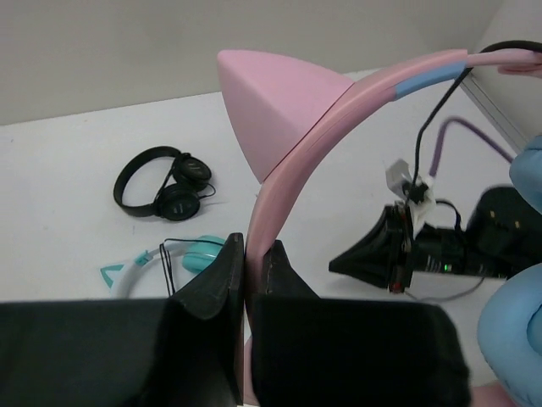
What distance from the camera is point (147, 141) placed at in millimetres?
690

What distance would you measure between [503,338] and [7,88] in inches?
33.09

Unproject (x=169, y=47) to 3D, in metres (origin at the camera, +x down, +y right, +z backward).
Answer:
(-0.314, -0.200, -0.651)

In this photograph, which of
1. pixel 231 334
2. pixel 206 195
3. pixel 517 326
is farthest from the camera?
pixel 206 195

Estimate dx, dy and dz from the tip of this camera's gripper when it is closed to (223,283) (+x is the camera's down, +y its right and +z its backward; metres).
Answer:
(0.004, -0.007, 0.059)

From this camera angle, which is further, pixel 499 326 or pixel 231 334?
pixel 499 326

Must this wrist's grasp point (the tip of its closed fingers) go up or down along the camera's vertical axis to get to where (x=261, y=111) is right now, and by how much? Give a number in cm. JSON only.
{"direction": "up", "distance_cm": 4.9}

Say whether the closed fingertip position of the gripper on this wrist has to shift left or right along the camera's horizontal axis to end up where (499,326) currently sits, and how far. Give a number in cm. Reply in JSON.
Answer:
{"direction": "right", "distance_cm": 11.3}

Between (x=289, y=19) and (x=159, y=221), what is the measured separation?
1.551 feet

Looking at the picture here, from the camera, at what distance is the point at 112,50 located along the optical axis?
24.69 inches

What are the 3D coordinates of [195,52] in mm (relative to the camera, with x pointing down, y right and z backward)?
(-314, -155, -677)

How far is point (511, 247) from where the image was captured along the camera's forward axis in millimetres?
329

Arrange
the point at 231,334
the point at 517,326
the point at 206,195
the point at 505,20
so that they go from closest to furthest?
the point at 231,334, the point at 517,326, the point at 206,195, the point at 505,20

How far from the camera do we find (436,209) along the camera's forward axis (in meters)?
0.621

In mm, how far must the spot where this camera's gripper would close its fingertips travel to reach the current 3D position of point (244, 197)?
476

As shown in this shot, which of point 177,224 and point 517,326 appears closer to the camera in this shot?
point 517,326

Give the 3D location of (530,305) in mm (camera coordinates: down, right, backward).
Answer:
(46, 121, -153)

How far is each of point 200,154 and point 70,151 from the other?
10.36 inches

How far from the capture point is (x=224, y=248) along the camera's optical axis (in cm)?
12.2

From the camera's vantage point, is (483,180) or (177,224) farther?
(483,180)

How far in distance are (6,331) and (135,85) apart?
771 millimetres

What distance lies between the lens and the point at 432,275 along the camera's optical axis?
553 millimetres

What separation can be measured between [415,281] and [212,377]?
0.551 metres

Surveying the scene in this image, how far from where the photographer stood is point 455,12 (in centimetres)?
75.3

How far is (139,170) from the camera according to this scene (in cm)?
64.6

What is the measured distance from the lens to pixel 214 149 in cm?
68.3

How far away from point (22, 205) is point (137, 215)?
0.226 meters
